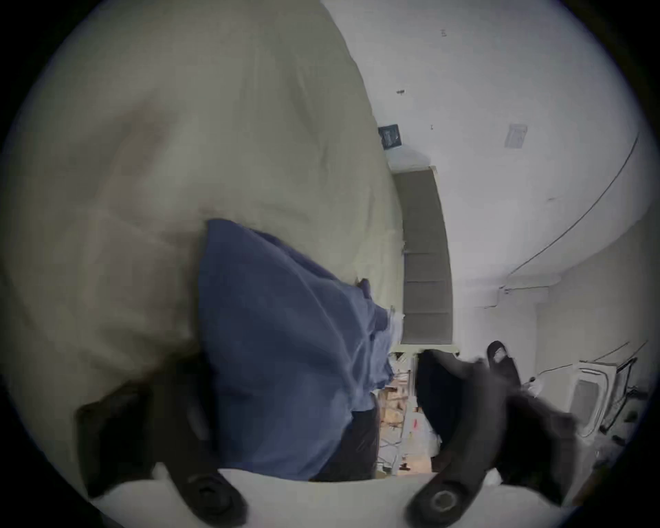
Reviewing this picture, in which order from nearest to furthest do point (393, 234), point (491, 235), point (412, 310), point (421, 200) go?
point (393, 234) → point (412, 310) → point (421, 200) → point (491, 235)

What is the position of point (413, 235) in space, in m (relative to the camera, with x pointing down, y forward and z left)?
(-0.165, 1.027, -0.468)

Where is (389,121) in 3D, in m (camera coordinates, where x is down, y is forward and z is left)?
(-0.842, 0.908, -0.344)

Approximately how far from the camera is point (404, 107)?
794 mm

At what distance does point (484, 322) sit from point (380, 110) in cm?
502.1

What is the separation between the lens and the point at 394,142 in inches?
41.40

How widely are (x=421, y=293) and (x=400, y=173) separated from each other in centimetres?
82.6

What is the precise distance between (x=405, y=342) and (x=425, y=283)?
0.32 m

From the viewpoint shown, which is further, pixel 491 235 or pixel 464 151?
pixel 491 235

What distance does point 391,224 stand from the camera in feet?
2.30

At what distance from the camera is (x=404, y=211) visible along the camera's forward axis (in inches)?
43.02

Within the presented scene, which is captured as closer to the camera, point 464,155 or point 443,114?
point 443,114

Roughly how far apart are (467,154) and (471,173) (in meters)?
0.21

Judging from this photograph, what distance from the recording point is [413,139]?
1002 mm

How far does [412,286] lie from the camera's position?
948 mm

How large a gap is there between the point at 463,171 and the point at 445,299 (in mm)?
1022

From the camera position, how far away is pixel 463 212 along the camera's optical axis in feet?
5.35

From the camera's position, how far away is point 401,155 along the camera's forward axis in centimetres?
115.5

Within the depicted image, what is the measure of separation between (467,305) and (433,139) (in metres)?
4.50

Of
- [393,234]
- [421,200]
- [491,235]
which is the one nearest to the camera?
[393,234]

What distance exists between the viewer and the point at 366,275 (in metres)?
0.37

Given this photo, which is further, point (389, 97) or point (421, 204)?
point (421, 204)

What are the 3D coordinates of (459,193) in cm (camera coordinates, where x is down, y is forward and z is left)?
(-62.6, 139.3, -112.3)
